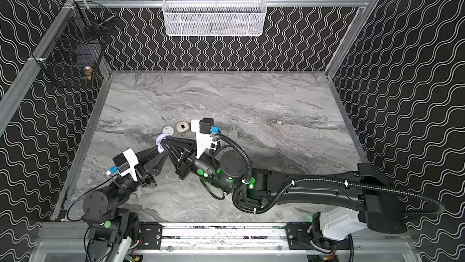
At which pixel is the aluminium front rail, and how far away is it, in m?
(179, 239), 0.767 m
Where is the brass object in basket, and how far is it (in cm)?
(88, 69), 83.7 cm
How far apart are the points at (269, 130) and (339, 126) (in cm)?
31.2
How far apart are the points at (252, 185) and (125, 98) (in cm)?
80.5
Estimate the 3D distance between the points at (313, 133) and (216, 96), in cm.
45.8
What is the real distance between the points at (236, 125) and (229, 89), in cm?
21.3
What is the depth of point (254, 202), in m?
0.52
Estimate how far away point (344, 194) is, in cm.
43.9
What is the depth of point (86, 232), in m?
0.57
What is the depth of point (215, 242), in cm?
75.3
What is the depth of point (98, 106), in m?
1.14
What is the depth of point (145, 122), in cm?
104.0
